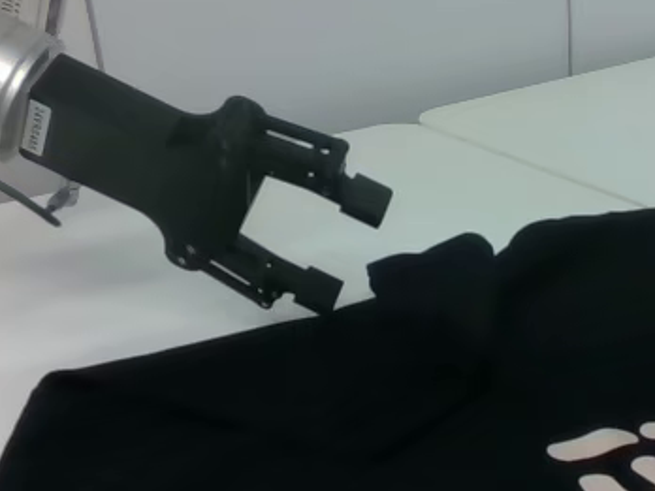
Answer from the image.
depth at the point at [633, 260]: 57.2 cm
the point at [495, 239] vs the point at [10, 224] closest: The point at [495, 239]
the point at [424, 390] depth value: 46.8 cm
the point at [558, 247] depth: 59.2 cm
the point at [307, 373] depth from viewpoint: 49.1 cm
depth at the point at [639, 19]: 99.5 cm
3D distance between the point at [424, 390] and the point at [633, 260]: 16.5 cm
